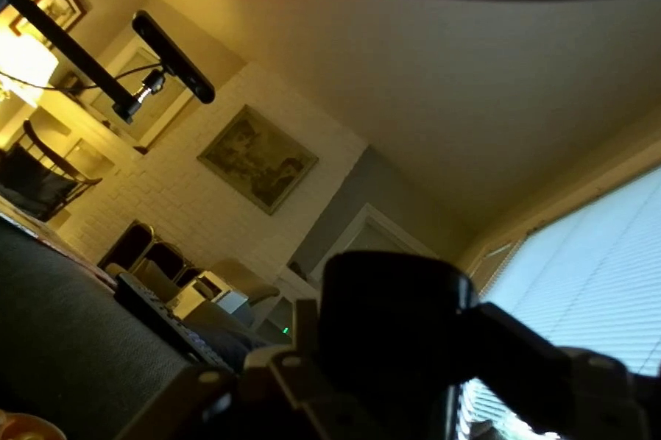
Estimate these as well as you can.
Q: 0.3 meters: is the framed painting seen at (252, 154) wider than that?
[A] No
[B] Yes
A: B
